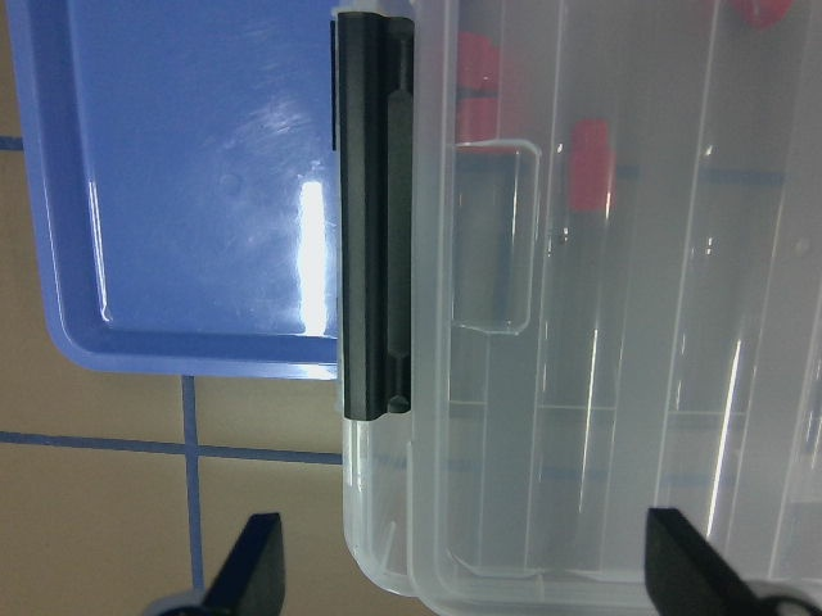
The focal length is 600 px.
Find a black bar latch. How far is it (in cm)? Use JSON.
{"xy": [373, 44], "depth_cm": 23.7}
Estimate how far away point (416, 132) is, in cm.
25.2
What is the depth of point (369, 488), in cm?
29.5
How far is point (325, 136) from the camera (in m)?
0.414
